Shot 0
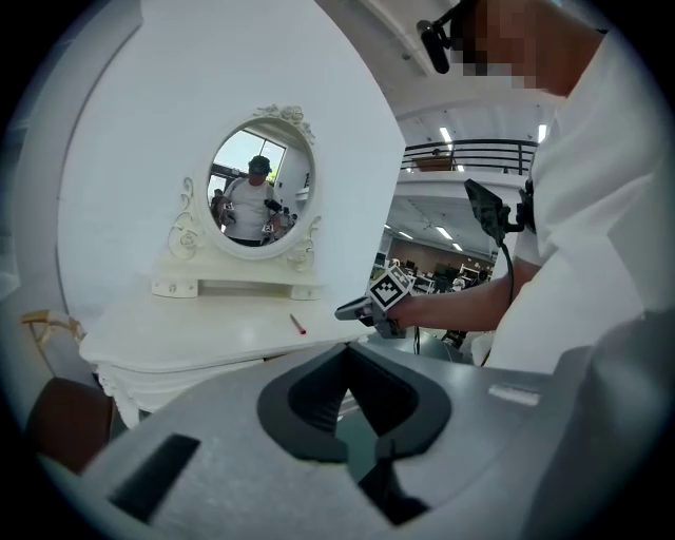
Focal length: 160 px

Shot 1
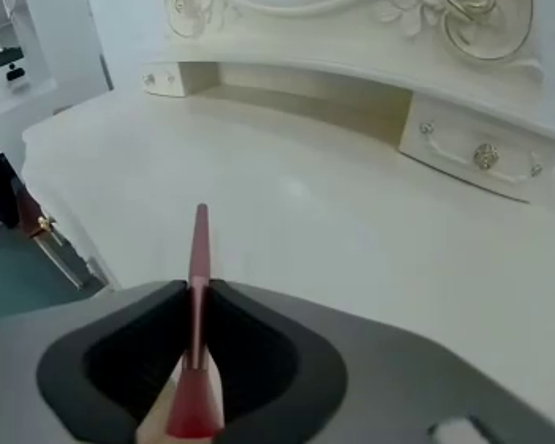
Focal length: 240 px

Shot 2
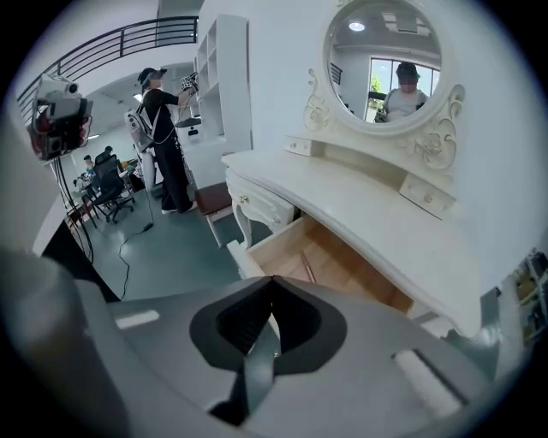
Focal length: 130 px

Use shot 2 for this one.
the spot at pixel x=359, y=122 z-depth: 0.4 m
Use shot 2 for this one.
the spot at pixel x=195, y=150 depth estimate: 0.9 m
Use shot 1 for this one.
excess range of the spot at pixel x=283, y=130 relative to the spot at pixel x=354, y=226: 0.1 m
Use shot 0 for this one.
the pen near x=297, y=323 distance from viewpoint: 0.6 m
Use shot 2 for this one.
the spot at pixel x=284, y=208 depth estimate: 0.3 m
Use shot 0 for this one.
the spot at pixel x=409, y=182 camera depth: 3.1 m
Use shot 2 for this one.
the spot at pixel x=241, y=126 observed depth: 1.0 m
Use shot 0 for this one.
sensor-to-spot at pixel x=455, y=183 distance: 2.3 m
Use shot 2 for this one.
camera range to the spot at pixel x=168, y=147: 0.9 m
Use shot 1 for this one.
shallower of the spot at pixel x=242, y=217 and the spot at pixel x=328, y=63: the spot at pixel x=242, y=217
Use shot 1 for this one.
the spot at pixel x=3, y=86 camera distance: 0.9 m
